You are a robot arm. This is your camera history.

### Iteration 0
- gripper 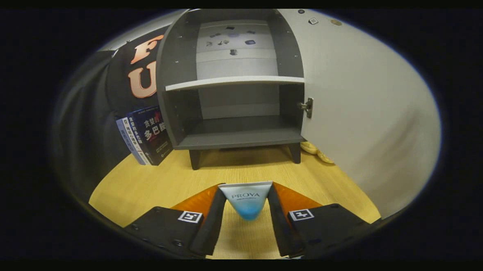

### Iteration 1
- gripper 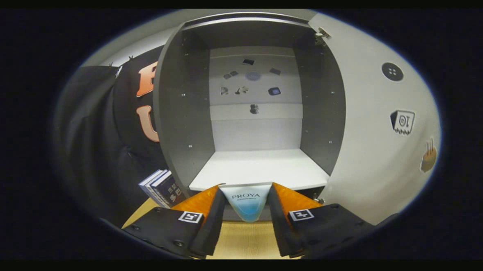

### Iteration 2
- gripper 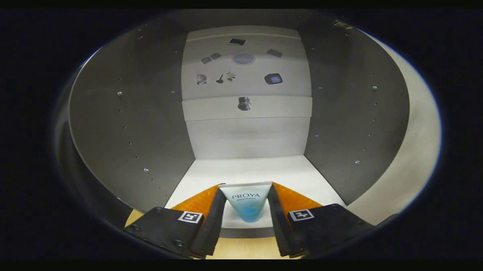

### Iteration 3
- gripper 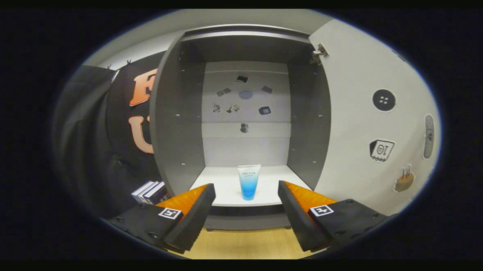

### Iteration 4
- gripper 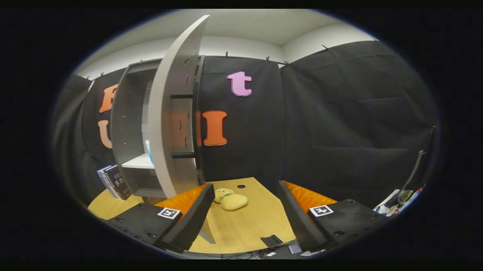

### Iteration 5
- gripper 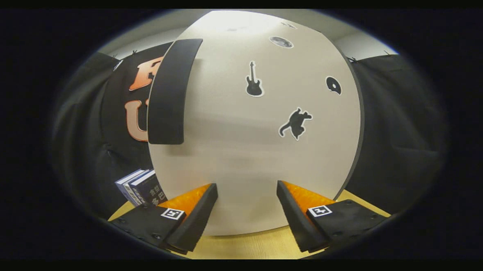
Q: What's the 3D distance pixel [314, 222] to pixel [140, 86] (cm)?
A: 95.4
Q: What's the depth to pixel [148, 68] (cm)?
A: 59.1
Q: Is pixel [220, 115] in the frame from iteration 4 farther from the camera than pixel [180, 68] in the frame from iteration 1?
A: yes
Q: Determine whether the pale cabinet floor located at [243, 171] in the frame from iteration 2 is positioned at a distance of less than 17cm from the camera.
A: no
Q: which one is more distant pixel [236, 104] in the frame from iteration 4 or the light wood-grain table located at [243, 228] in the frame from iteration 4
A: pixel [236, 104] in the frame from iteration 4
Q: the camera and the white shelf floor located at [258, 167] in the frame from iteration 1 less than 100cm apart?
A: yes
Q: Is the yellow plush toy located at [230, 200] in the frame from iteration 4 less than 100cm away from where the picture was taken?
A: yes
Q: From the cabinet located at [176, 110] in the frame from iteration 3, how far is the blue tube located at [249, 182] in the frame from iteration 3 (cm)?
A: 27.6
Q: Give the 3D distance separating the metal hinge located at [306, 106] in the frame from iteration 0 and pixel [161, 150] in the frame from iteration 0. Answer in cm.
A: 33.1
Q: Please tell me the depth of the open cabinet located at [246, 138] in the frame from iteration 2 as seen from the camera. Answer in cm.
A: 39.2
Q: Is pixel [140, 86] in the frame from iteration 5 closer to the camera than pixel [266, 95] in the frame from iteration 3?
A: no
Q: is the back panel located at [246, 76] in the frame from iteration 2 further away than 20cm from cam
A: yes
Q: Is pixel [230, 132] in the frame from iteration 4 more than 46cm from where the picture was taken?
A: yes
